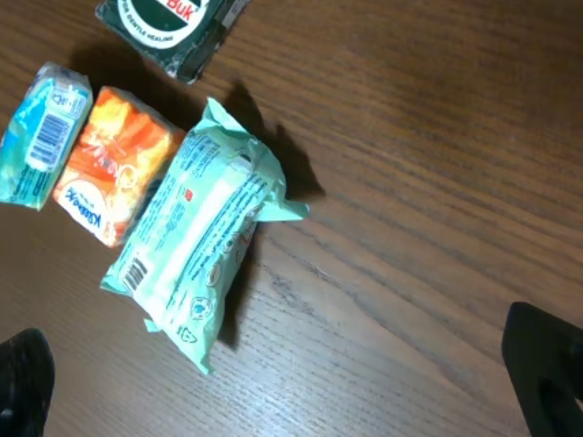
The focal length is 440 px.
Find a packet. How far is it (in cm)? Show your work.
Position in the image: (127, 143)
Edges: (82, 225), (146, 106)
Apparent span = sqrt((146 - 82)^2 + (225 - 106)^2) = 135 px
Real span: about 7.5 cm
Distance from the camera = focal length * real span / apparent span = 440 * 7.5 / 135 = 24.4 cm
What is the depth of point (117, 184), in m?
0.232
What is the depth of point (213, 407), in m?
0.251
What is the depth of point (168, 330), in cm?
22.4
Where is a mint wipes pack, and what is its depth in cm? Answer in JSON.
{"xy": [221, 191], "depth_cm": 21.0}
